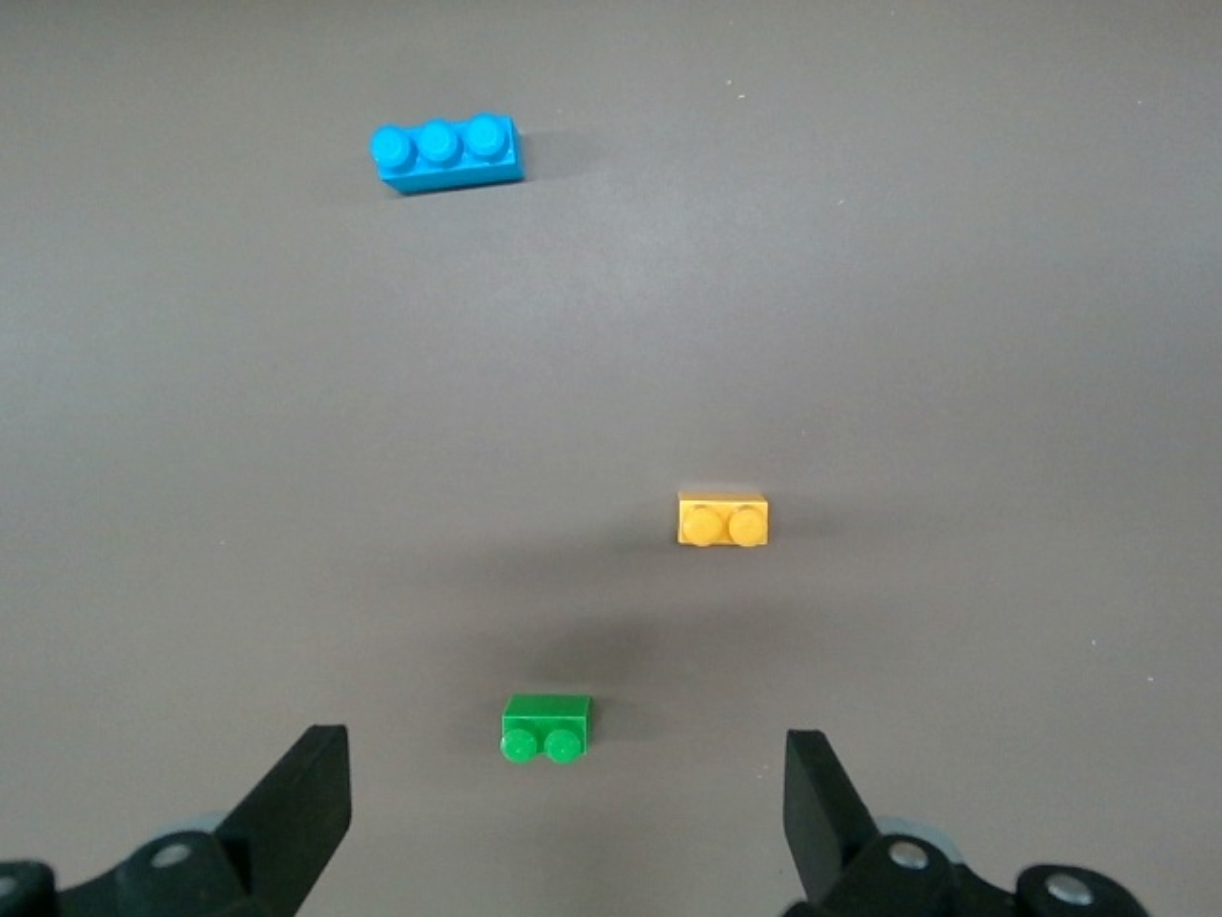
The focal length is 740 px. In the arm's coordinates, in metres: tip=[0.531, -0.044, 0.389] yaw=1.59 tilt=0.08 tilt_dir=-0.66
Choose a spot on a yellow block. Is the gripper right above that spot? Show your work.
Yellow block: at (711, 516)
Where the gripper would land: (631, 468)
Error right in the image ≈ 0.056 m
Error up in the image ≈ -0.027 m
Image right, in the arm's axes = (cos(yaw), sin(yaw)) = (cos(1.59), sin(1.59)) = (-0.019, 1.000)
Image up, in the arm's axes = (-sin(yaw), cos(yaw)) = (-1.000, -0.019)
Move = error right × image right + error up × image up = 0.056 × (-0.019, 1.000) + (-0.027) × (-1.000, -0.019) = (0.026, 0.057) m
Target = tip + move = (0.531, -0.044) + (0.026, 0.057) = (0.557, 0.013) m
Length of the move = √(0.026² + 0.057²) = 0.063 m
Lined up (within 0.02 m)? 0.063 ≥ 0.02, so no
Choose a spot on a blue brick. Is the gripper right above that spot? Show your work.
Blue brick: at (440, 153)
Where the gripper would land: (631, 468)
Error right in the image ≈ -0.121 m
Error up in the image ≈ 0.216 m
Image right, in the arm's axes = (cos(yaw), sin(yaw)) = (cos(1.59), sin(1.59)) = (-0.019, 1.000)
Image up, in the arm's axes = (-sin(yaw), cos(yaw)) = (-1.000, -0.019)
Move = error right × image right + error up × image up = -0.121 × (-0.019, 1.000) + 0.216 × (-1.000, -0.019) = (-0.214, -0.125) m
Target = tip + move = (0.531, -0.044) + (-0.214, -0.125) = (0.317, -0.169) m
Length of the move = √((-0.214)² + (-0.125)²) = 0.248 m
Lined up (within 0.02 m)? 0.248 ≥ 0.02, so no
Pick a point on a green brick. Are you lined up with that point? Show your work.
Green brick: at (548, 725)
Where the gripper would land: (631, 468)
Error right in the image ≈ -0.062 m
Error up in the image ≈ -0.184 m
Image right, in the arm's axes = (cos(yaw), sin(yaw)) = (cos(1.59), sin(1.59)) = (-0.019, 1.000)
Image up, in the arm's axes = (-sin(yaw), cos(yaw)) = (-1.000, -0.019)
Move = error right × image right + error up × image up = -0.062 × (-0.019, 1.000) + (-0.184) × (-1.000, -0.019) = (0.185, -0.059) m
Target = tip + move = (0.531, -0.044) + (0.185, -0.059) = (0.716, -0.103) m
Length of the move = √(0.185² + (-0.059)²) = 0.194 m
Lined up (within 0.02 m)? 0.194 ≥ 0.02, so no
